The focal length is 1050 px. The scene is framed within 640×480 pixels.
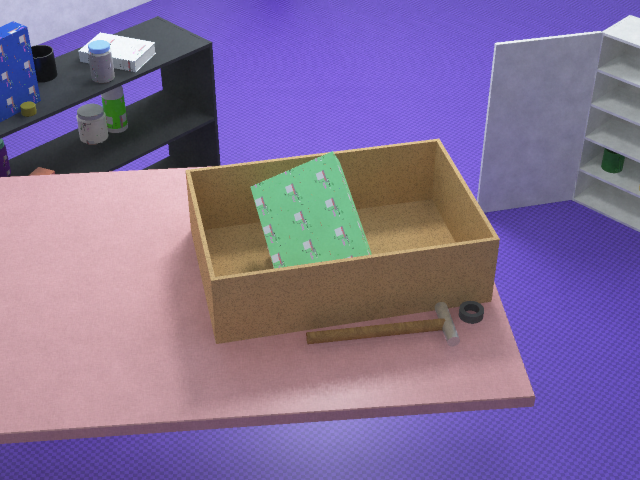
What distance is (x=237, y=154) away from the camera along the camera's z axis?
4.135m

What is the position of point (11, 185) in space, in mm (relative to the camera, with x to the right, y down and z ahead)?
(-769, -136, 2607)

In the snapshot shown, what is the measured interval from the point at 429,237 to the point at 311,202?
340mm

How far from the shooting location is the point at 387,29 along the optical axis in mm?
5008

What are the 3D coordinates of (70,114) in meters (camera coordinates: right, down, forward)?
(-1.044, -0.525, 4.376)

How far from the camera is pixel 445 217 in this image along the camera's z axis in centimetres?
247.1

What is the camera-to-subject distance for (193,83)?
3.327 meters

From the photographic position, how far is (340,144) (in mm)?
4195

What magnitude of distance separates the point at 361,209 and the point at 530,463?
0.921 m

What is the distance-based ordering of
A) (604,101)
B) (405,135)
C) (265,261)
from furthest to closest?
(405,135), (604,101), (265,261)

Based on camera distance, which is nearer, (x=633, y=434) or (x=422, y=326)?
(x=422, y=326)

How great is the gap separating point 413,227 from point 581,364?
1.023 m

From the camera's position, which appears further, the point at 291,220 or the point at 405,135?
the point at 405,135

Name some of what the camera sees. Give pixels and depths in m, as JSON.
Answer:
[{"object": "box", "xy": [310, 214], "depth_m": 2.236}]

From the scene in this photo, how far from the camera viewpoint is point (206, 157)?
3.467m

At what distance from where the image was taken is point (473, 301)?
2.232m

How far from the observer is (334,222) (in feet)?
7.250

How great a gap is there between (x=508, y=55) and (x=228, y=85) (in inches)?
60.11
